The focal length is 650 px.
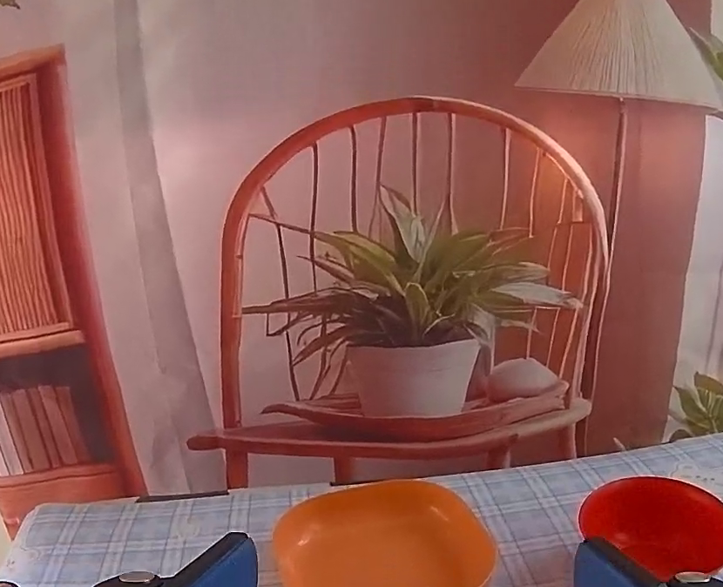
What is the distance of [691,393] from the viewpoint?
2.271 feet

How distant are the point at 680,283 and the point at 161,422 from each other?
1.906 feet

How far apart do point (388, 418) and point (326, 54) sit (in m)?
0.372

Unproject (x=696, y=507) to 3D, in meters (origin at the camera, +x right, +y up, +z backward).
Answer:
(0.235, -0.146, -0.394)

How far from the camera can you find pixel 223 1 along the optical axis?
0.586 metres

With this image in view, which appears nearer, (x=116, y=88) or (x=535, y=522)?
(x=535, y=522)

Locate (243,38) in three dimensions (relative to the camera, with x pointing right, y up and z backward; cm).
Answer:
(-11.7, 25.2, -59.7)

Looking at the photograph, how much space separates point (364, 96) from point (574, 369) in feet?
1.177

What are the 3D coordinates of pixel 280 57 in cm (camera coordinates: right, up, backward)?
(-8.0, 23.3, -60.4)

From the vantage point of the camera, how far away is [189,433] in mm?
659

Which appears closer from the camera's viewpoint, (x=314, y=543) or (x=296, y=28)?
(x=314, y=543)

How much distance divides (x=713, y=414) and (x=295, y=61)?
626mm

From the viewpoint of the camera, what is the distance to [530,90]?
2.035 feet

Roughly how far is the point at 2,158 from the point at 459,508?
0.543 m

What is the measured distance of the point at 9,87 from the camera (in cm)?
55.6

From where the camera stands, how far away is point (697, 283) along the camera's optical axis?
65.4cm

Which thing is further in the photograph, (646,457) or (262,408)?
(262,408)

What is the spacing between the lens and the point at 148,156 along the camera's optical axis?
61.8cm

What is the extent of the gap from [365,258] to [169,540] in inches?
12.03

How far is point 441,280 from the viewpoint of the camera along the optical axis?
0.615m

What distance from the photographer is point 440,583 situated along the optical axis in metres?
0.388
